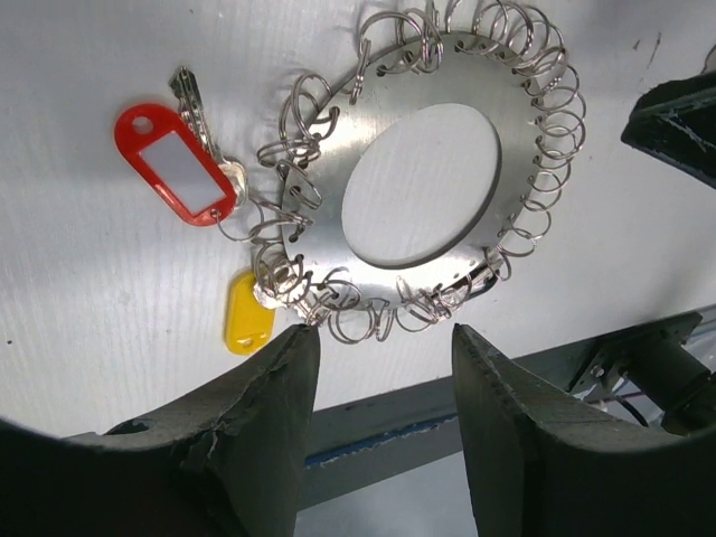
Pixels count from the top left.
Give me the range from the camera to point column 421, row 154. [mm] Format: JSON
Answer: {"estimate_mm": 195}
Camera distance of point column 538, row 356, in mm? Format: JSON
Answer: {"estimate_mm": 359}
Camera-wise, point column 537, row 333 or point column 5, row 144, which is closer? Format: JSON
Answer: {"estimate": "point column 5, row 144"}
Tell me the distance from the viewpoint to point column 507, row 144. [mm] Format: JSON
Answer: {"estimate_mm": 210}
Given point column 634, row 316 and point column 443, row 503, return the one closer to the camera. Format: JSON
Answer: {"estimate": "point column 634, row 316"}
